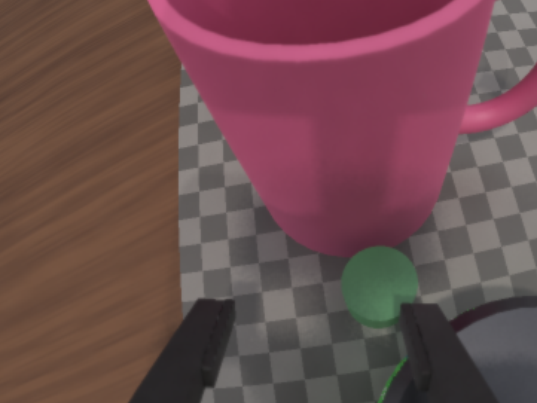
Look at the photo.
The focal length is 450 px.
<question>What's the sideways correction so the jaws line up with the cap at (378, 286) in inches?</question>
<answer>right: 0.7</answer>
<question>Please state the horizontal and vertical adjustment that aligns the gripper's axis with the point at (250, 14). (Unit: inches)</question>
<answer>left: 0.8, then up: 3.0</answer>
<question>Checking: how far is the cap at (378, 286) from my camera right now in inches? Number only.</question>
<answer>5.1</answer>
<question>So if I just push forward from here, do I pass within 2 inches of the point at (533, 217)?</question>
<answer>Nope.</answer>
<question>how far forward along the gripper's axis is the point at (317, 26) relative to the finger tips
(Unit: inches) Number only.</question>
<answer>2.2</answer>
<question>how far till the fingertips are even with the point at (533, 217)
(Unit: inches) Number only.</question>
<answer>1.9</answer>
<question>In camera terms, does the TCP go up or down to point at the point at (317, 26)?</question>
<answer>up</answer>
